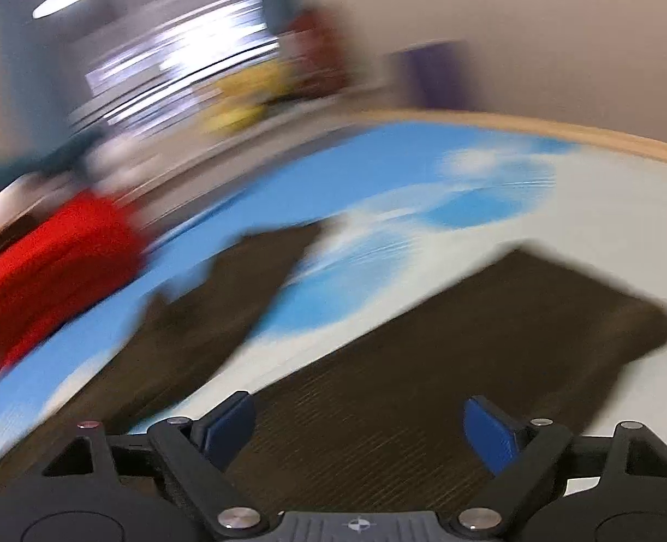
depth at the point at <387, 259> ... 53.3 centimeters.
depth at the pants @ <392, 375> ... 34.4 centimeters.
viewer distance to the wooden bed rail @ <638, 146> ... 46.6 centimeters.
depth to the point at <127, 221> ... 95.7 centimeters.
the wooden bed rail @ <638, 146> distance from the pants @ <392, 375> ... 51.0 centimeters.
straight-line distance the point at <195, 480> to the point at <127, 221> ... 103.8 centimeters.
distance camera to the point at <195, 480> ... 6.6 centimeters.
the point at <216, 194> distance to camera ... 126.5 centimeters.
